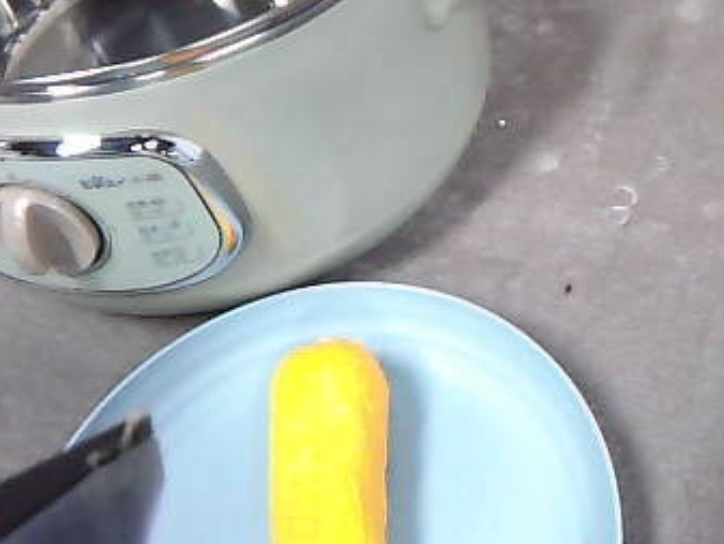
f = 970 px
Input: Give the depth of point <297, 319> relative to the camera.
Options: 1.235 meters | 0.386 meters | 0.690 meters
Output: 0.386 meters
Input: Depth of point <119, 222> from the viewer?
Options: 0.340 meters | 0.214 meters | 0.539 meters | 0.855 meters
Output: 0.340 meters
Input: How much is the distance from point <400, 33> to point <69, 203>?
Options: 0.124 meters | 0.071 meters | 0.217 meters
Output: 0.124 meters
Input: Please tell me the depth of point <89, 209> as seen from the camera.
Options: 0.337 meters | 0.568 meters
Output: 0.337 meters
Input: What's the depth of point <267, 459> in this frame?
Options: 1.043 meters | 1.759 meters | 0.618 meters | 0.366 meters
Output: 0.366 meters
